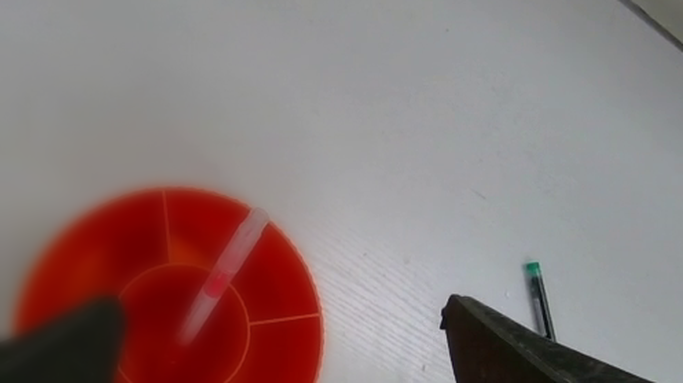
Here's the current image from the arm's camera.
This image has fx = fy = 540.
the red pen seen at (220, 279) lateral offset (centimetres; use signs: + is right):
-2.9
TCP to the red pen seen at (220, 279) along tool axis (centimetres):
5.1
